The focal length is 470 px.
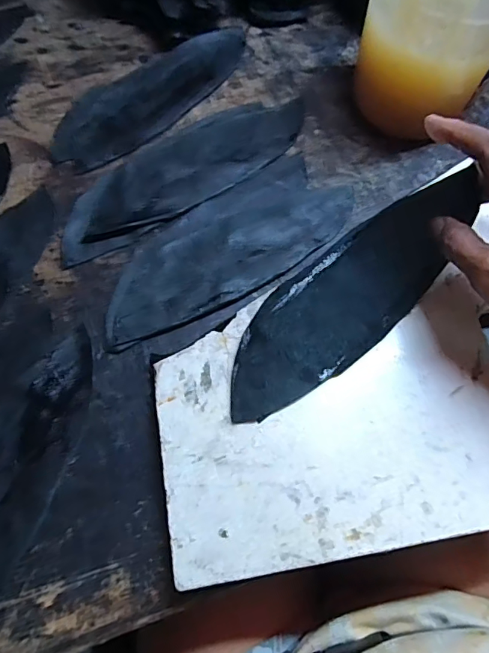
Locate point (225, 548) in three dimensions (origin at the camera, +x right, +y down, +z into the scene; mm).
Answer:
(-10, 121, 256)

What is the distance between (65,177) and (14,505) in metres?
0.254

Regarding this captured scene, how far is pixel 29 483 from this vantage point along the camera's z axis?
28.7 centimetres

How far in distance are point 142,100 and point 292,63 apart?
150mm

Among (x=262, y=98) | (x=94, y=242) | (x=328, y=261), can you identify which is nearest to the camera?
(x=328, y=261)

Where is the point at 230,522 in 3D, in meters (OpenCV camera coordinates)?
(-0.008, 0.109, 0.262)

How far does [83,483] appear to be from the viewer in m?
0.288

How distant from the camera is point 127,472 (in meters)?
0.291

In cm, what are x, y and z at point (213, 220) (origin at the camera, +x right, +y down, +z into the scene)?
(-2.4, -8.3, 37.0)

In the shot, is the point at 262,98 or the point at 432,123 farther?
the point at 262,98

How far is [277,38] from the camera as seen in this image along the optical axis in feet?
1.540

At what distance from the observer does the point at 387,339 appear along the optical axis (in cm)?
31.1

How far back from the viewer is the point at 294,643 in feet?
1.042

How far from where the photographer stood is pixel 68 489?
28.7cm

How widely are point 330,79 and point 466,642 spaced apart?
44.8 cm

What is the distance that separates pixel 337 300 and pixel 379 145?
0.564 feet

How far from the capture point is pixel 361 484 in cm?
27.2

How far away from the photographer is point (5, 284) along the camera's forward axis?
34.2 cm

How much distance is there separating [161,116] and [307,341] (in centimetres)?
25.7

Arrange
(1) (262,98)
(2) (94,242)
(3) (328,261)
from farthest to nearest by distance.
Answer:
(1) (262,98) → (2) (94,242) → (3) (328,261)

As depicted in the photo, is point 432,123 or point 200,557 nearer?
point 200,557

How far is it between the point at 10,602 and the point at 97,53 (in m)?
0.457

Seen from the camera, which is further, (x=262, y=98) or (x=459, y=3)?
(x=262, y=98)
